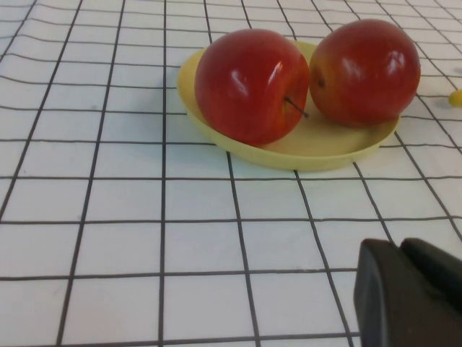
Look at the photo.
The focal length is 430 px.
Input: Does the width of the apple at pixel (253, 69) exceed 1.8 inches? Answer in JSON.
Output: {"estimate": true}
Input: If the apple were slid to the yellow plate at pixel (320, 144), which way would it move in the image, down or up? Answer in JSON.
Output: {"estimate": "down"}
